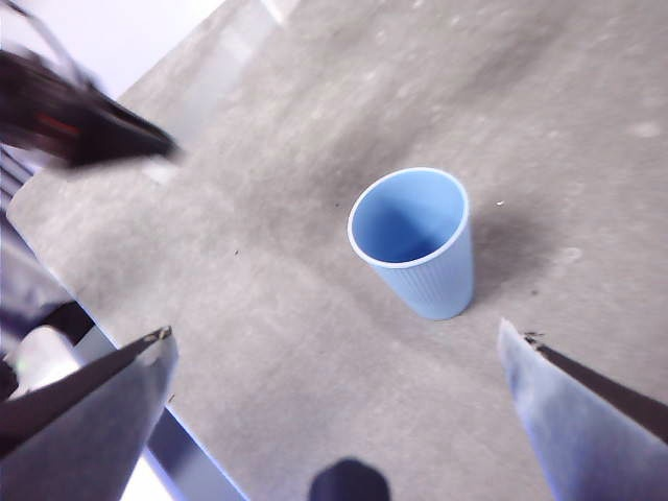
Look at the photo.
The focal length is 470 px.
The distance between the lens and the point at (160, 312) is 49.6 cm.
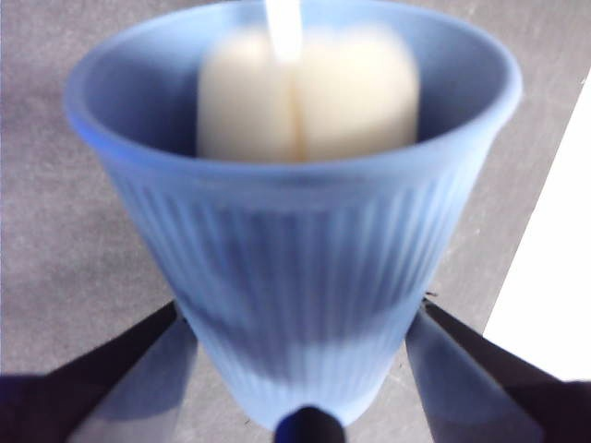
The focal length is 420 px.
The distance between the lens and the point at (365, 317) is 8.1 cm.
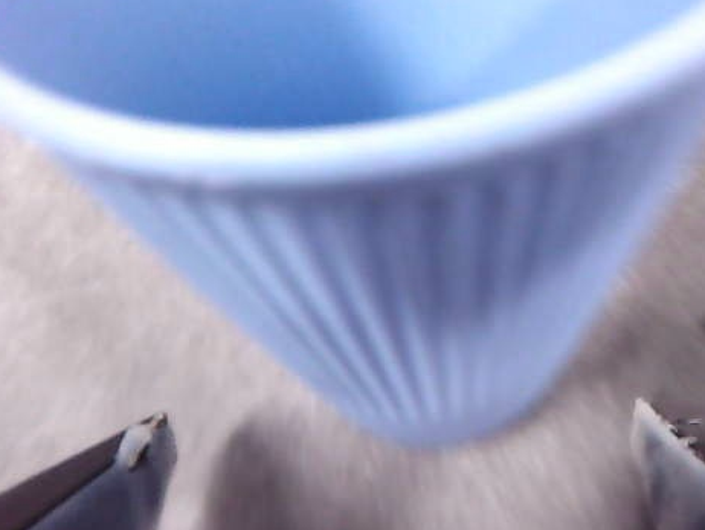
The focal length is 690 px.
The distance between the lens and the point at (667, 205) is 15.9 cm.
